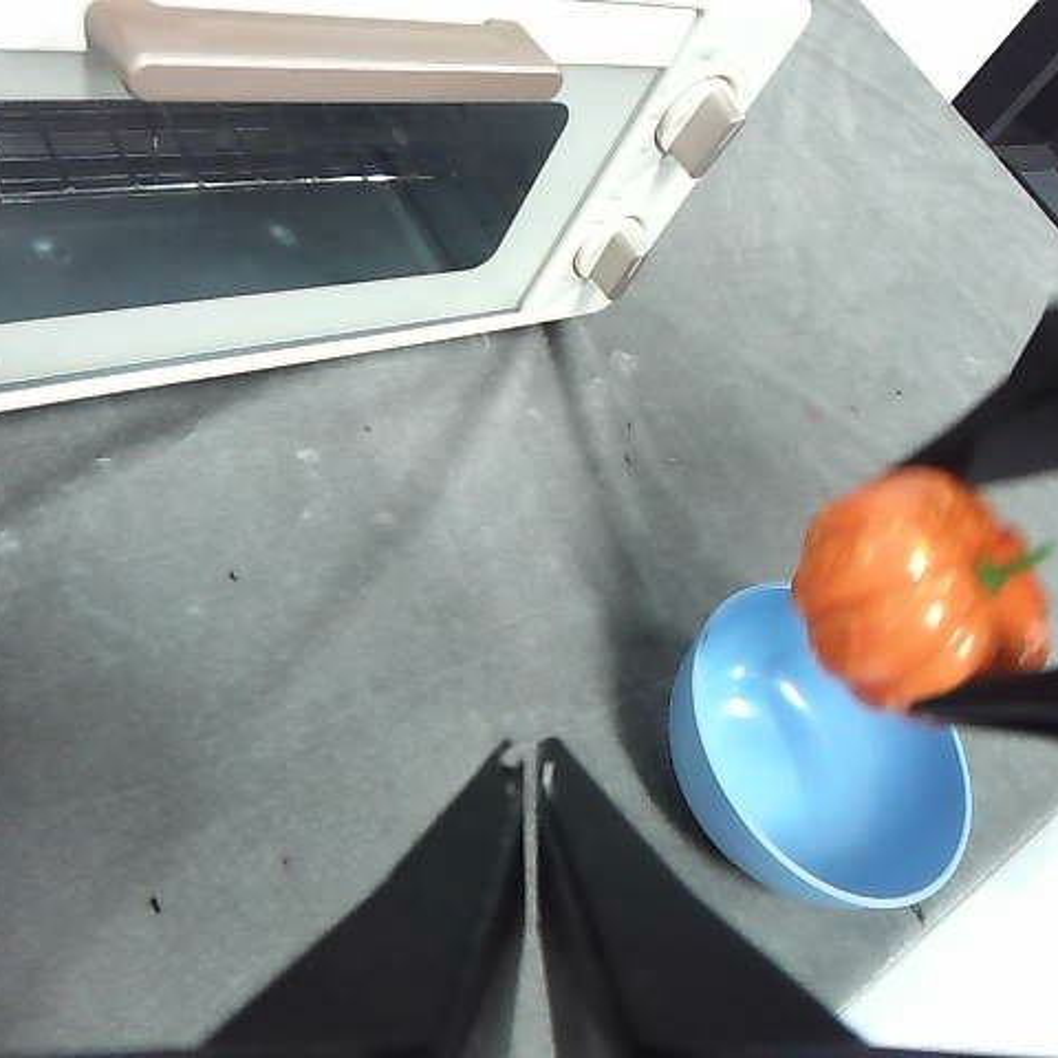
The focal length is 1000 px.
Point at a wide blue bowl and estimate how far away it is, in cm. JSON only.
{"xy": [836, 799], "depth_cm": 45.4}
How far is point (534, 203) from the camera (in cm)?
43.0
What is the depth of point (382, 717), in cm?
38.6
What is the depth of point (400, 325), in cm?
46.6
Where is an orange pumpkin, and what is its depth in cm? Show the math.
Position in the image: (920, 596)
Opposite edges: (806, 619), (1027, 551)
Size in pixels = sqrt((1027 - 806)**2 + (619 - 551)**2) = 231 px
Real size ~ 7.1 cm
Distance = focal length * real size / size in pixels = 1000 * 7.1 / 231 = 30.7 cm
